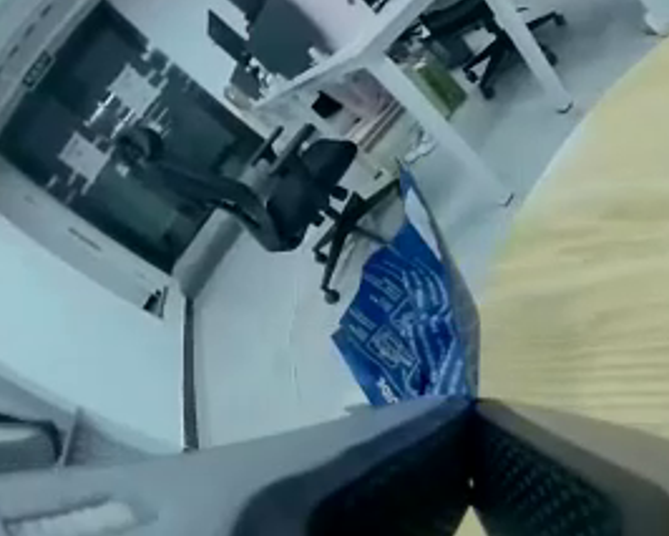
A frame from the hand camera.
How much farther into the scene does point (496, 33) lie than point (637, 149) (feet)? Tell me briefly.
Depth difference is 4.7 ft.

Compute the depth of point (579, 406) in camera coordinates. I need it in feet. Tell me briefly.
Approximately 0.5 ft.

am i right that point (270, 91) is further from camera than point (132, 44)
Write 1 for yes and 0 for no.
0

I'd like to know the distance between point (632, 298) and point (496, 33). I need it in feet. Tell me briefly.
About 6.6 ft, straight-line.

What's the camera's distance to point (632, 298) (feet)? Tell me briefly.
Maybe 0.4 ft.

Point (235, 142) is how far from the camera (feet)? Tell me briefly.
Estimated at 14.0 ft.

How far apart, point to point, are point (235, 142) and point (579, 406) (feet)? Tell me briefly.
Approximately 14.9 ft.

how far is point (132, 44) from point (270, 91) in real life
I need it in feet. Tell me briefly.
Just about 8.7 ft.

